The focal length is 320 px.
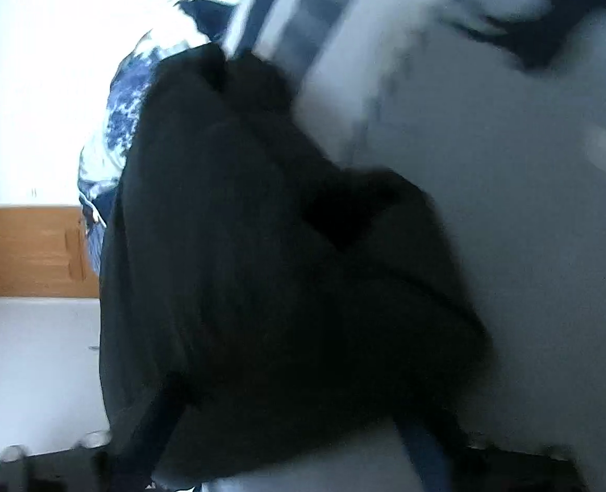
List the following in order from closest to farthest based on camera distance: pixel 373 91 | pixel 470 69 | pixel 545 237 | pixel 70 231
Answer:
pixel 545 237 → pixel 470 69 → pixel 373 91 → pixel 70 231

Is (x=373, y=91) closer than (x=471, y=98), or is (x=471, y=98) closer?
(x=471, y=98)

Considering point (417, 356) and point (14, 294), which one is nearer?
point (417, 356)

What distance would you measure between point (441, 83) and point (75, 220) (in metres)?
2.382

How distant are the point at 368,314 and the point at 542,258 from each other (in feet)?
0.180

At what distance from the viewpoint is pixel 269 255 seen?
0.105 meters

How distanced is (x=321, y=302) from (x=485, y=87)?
92 millimetres

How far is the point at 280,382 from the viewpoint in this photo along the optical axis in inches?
3.92

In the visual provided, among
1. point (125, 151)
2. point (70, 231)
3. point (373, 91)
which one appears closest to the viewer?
point (373, 91)

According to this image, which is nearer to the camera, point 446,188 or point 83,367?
point 446,188

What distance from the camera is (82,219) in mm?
1855

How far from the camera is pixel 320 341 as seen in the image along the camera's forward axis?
0.098 metres

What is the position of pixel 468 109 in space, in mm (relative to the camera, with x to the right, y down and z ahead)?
(56, -48, 92)

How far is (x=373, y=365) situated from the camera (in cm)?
9.2

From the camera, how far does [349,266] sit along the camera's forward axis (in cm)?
10.0

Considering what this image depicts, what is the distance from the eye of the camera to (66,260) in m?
2.004

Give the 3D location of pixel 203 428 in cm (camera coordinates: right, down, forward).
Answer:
(-3.6, 6.7, 10.0)

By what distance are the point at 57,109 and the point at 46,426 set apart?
6.744 ft

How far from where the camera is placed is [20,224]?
5.279 feet

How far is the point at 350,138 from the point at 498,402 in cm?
12.7

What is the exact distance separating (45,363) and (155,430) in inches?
103.83

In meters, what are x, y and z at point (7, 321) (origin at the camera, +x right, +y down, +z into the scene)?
(-2.461, 0.527, 1.765)

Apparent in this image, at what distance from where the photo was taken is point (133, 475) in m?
0.062
